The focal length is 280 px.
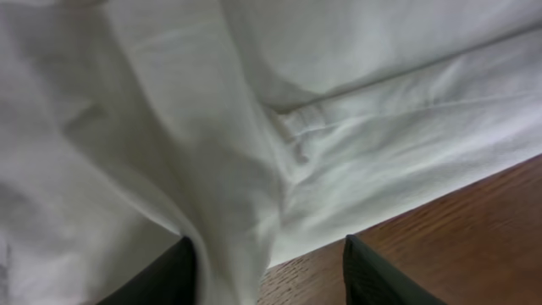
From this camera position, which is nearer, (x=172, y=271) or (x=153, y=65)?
(x=172, y=271)

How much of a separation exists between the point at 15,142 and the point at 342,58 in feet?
0.528

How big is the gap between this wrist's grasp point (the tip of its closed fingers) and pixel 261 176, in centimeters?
3.4

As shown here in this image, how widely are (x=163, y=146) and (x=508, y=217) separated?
5.87 inches

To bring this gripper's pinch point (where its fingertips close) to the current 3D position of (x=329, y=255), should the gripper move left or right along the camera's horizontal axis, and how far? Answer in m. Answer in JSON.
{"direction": "right", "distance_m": 0.029}

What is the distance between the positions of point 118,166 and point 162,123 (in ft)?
0.111

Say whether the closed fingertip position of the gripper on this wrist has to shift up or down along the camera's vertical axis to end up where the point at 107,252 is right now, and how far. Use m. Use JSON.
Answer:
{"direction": "down", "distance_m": 0.024}

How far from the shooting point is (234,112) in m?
0.113

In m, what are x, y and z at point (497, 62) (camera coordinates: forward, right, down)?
(0.091, 0.075, -0.030)

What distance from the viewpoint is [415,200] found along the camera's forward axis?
11.5 centimetres

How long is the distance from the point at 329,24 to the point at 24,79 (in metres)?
0.135

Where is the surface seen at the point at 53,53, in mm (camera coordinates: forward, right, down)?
(118, -95, -43)

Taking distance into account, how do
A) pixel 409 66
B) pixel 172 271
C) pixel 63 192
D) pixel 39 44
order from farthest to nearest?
pixel 63 192, pixel 39 44, pixel 409 66, pixel 172 271

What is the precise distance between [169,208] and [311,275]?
7.9 cm

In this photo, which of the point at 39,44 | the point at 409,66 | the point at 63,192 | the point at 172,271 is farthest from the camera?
the point at 63,192

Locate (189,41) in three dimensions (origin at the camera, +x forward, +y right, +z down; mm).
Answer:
(107, -32, -44)

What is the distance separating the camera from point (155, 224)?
14.5 centimetres

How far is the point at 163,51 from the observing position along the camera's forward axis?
109 mm

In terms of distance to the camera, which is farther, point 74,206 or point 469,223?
point 74,206

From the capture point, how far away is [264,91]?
11.0 centimetres

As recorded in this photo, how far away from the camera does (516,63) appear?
0.295ft

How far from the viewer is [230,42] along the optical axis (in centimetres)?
10.5

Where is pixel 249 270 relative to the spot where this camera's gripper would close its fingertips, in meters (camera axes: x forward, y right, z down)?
(0.040, -0.010, 0.024)

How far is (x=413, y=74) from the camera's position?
9.7cm

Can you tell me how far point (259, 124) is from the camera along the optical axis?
113 mm

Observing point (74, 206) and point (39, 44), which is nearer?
point (39, 44)

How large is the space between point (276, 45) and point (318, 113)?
30 millimetres
